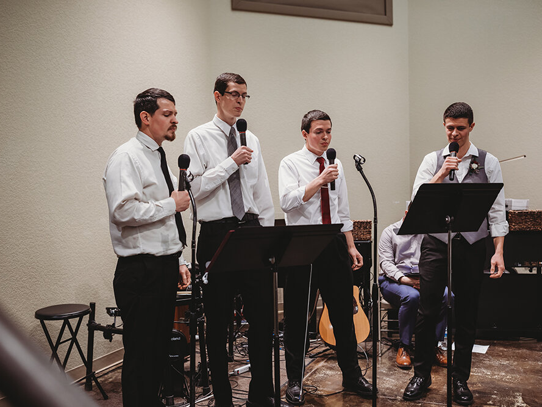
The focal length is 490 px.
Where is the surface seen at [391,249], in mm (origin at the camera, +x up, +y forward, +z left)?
(-424, 4447, -1106)

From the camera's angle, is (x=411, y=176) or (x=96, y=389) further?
(x=411, y=176)

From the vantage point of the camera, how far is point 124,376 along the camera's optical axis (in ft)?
7.65

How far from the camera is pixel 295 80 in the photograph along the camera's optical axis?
5.78 m

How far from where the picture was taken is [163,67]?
4.70m

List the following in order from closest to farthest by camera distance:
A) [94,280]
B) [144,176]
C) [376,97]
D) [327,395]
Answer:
[144,176], [327,395], [94,280], [376,97]

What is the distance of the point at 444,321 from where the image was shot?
4.05m

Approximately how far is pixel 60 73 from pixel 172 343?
2117mm

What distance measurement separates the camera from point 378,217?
19.8ft

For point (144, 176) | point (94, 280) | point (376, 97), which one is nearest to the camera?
point (144, 176)

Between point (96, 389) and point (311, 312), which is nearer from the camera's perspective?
point (96, 389)

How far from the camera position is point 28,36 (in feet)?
11.2

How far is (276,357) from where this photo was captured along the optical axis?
7.84 ft

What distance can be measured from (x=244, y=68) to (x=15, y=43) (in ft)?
8.94

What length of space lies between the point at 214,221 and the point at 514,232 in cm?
318

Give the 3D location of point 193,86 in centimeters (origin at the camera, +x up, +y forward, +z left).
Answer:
(122, 514, 81)

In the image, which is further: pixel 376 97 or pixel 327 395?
pixel 376 97

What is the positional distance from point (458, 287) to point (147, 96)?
2231 mm

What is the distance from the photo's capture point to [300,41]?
5.81 metres

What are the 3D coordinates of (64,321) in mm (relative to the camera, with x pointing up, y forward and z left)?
(-785, 3269, 1371)

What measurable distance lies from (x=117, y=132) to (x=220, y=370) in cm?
229

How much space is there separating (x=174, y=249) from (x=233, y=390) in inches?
59.5

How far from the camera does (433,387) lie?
3.41m
